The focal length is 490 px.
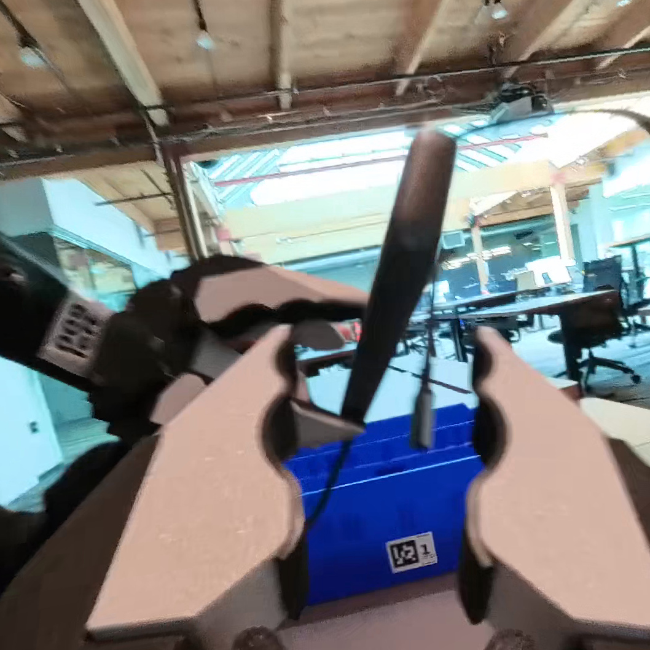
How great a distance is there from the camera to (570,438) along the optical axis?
0.084 m

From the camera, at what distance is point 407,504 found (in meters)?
0.392

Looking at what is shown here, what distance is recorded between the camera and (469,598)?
7.1cm

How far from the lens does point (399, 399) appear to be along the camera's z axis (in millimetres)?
1146

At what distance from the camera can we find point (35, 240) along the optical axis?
548.8cm

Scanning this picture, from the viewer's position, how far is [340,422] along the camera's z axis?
0.582 feet

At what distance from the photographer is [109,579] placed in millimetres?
67

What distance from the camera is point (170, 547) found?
2.79 inches

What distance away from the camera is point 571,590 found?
0.058 m
